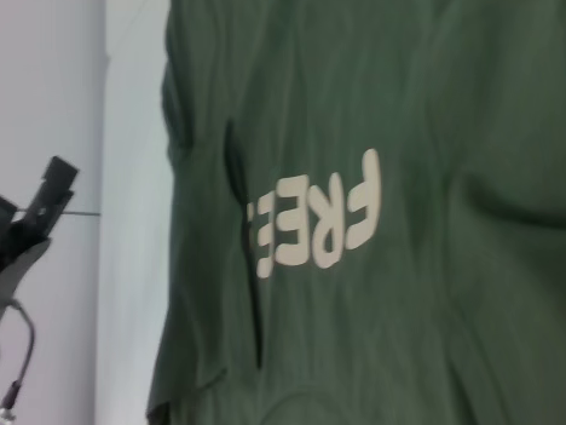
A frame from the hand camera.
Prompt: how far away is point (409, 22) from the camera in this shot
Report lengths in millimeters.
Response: Around 339 millimeters.

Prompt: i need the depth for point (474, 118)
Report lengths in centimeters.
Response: That's 28.2 centimeters.

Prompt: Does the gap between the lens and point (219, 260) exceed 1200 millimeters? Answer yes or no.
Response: No.

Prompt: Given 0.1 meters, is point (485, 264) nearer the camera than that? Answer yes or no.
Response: No.

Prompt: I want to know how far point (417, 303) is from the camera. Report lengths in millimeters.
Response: It's roughly 324 millimeters from the lens.

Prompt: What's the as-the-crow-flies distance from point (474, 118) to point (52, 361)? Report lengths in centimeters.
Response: The distance is about 79.1 centimeters.

